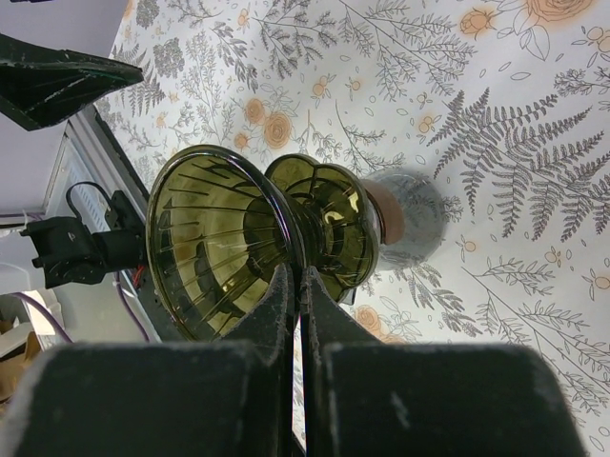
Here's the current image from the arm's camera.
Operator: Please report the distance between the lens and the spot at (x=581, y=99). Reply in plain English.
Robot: Along the camera's viewing axis, the spot at (x=581, y=99) is 25.1 centimeters out.
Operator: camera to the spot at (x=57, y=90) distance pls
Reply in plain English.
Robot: The picture puts the spot at (x=57, y=90) at a depth of 24.4 centimeters.
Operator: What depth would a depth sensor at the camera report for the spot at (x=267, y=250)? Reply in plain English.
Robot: In camera coordinates, the spot at (x=267, y=250) has a depth of 22.7 centimeters.
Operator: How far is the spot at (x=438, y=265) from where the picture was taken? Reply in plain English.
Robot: The spot at (x=438, y=265) is at a depth of 32.0 centimeters.
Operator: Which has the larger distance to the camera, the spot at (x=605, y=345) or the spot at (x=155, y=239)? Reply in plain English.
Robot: For the spot at (x=605, y=345) versus the spot at (x=155, y=239), the deeper object is the spot at (x=605, y=345).
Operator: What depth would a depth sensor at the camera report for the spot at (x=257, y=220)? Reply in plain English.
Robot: Along the camera's viewing axis, the spot at (x=257, y=220) is 22.5 centimeters out.
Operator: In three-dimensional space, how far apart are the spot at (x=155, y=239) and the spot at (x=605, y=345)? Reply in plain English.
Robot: The direct distance between the spot at (x=155, y=239) and the spot at (x=605, y=345) works out to 30.4 centimeters.
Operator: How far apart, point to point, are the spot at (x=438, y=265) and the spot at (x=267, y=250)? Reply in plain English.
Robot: A straight line from the spot at (x=438, y=265) to the spot at (x=267, y=250) would be 16.8 centimeters long.
